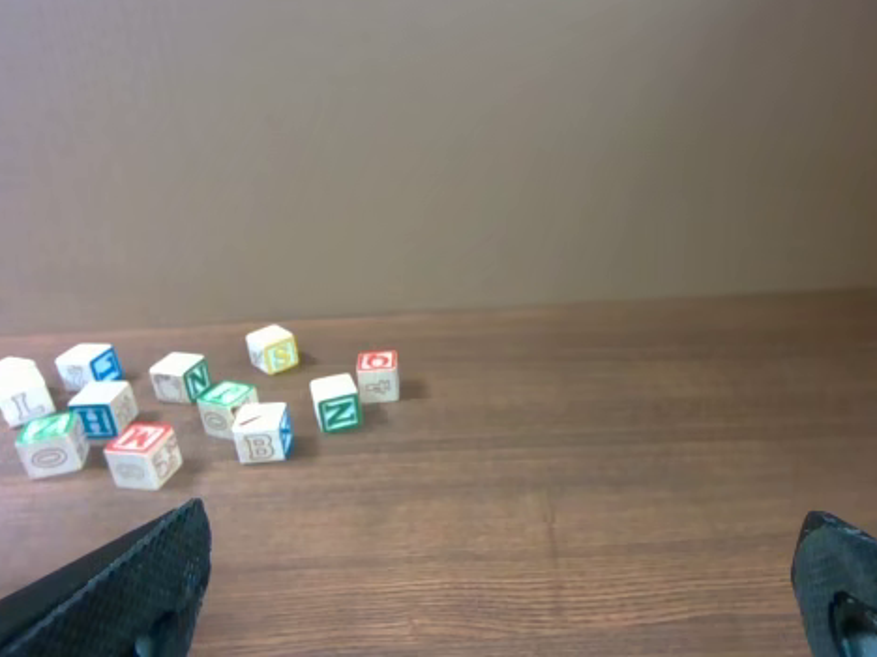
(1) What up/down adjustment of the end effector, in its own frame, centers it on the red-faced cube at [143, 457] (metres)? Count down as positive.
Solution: 0.167
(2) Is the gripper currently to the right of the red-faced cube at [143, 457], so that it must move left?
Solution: yes
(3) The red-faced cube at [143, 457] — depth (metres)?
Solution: 0.381
